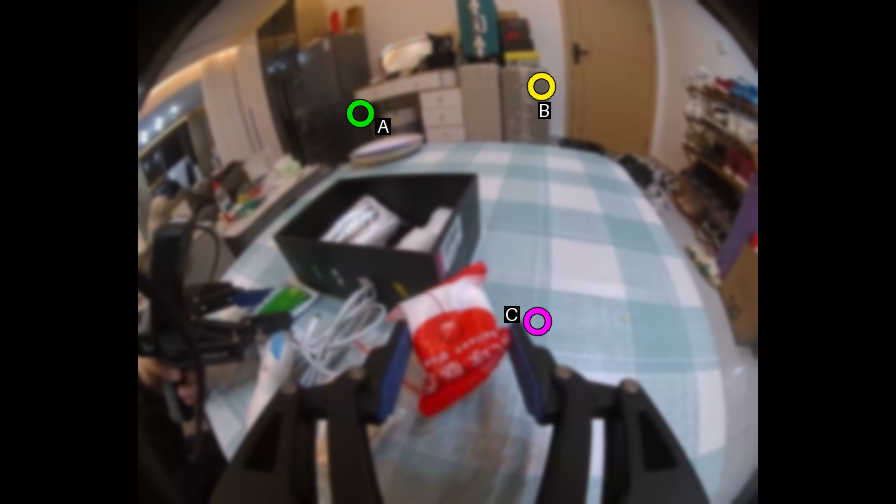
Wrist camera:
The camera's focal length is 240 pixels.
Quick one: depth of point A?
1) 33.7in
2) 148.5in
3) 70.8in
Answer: 3) 70.8in
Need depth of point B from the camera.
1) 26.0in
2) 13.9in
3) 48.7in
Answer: 3) 48.7in
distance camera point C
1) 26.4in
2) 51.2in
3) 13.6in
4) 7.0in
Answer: 4) 7.0in
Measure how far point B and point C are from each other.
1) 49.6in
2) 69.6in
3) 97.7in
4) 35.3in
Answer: 2) 69.6in
